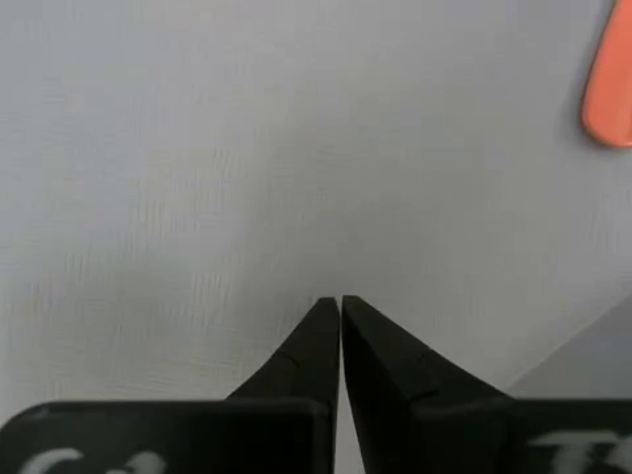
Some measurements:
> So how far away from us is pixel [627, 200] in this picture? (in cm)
11.9 cm
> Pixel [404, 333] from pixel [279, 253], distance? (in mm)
41 mm
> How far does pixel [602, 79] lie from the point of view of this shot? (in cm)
11.6 cm
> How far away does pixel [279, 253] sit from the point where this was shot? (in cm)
11.0 cm
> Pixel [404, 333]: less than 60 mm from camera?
no
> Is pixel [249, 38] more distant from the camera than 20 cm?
no
